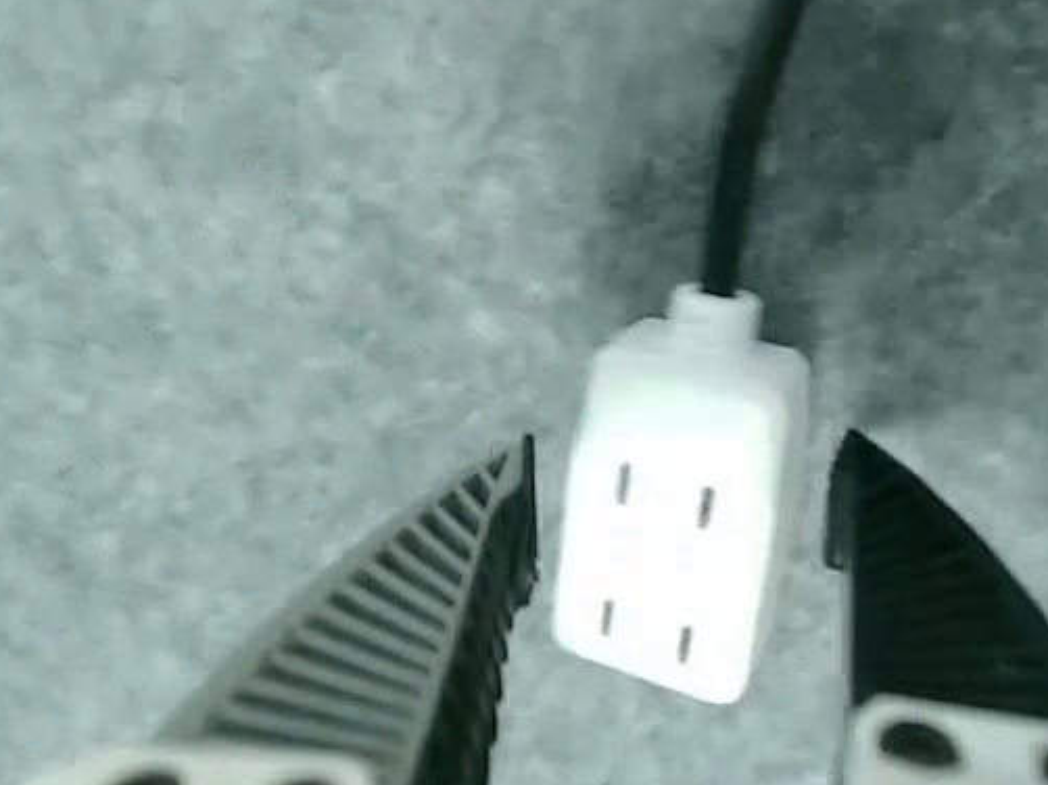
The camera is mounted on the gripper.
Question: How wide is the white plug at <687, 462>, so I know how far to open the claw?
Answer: 32 millimetres

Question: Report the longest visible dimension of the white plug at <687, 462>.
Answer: 58 millimetres

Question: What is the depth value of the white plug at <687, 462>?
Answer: 129 millimetres

